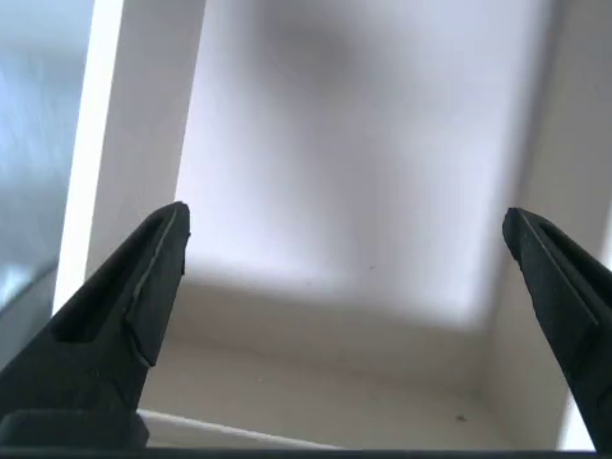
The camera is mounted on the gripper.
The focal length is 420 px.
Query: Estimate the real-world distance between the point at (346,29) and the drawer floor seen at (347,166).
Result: About 12.3 cm, straight-line.
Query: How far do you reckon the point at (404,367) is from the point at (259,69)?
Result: About 31.4 cm, straight-line.
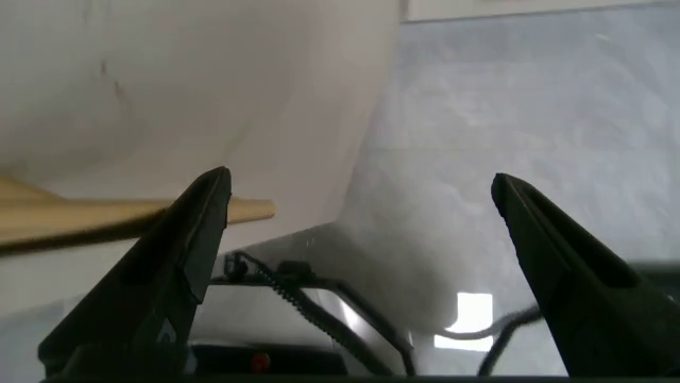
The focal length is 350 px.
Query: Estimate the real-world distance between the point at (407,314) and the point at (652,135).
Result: About 59.7 cm, straight-line.
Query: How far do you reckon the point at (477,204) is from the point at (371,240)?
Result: About 23.4 cm, straight-line.
